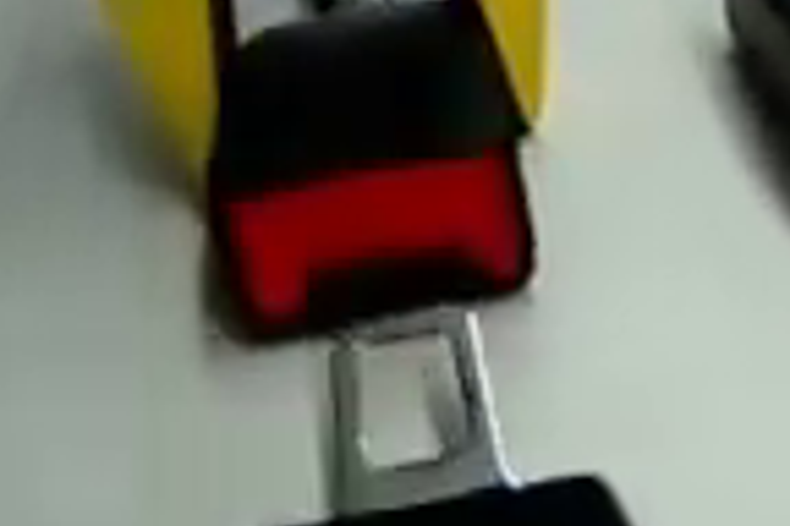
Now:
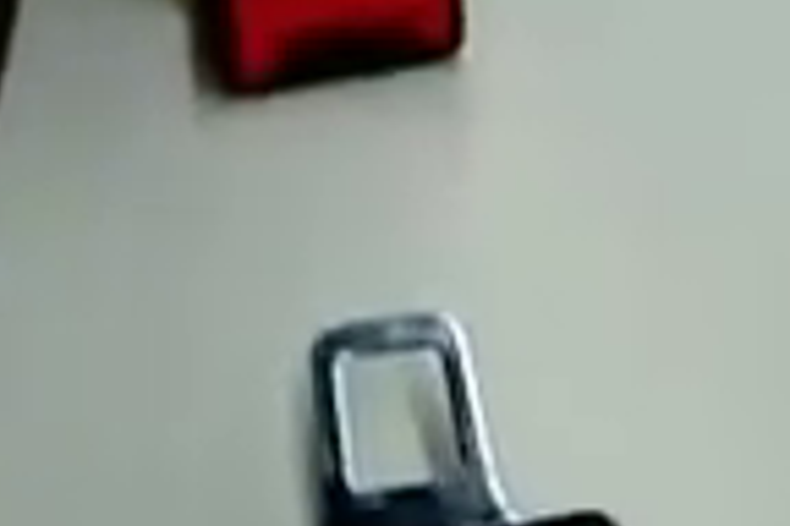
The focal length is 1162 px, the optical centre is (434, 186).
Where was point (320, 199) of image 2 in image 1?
out of view
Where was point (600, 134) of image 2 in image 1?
out of view
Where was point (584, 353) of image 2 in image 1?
out of view
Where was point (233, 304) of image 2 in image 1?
out of view
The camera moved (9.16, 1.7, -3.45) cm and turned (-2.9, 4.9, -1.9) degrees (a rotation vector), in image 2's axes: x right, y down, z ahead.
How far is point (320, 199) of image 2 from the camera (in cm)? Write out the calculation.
Match in image 1: out of view, so can't triangulate
Depth by eye: about 20.2 cm
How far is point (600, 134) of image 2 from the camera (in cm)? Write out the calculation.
Match in image 1: out of view, so can't triangulate
Depth by eye: about 20.9 cm
